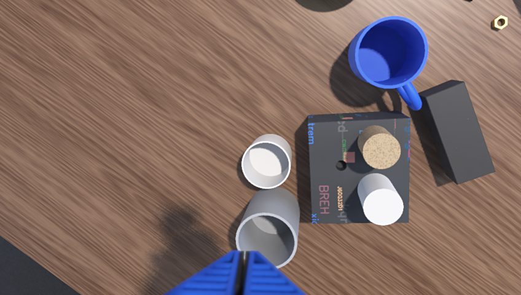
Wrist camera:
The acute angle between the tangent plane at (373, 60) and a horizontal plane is 0 deg.
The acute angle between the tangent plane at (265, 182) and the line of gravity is 1 deg.
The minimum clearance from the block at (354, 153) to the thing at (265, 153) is 0.9 in.
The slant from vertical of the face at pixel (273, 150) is 90 deg.
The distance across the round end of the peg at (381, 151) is 1.4 in.
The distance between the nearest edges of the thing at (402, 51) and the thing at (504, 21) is 3.6 in.
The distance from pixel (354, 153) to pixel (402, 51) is 5.4 in.
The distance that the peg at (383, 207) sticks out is 2.1 in.
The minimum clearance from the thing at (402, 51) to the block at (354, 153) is 0.3 in.
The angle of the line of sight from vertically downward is 15 deg.
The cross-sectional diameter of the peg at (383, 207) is 1.5 in.
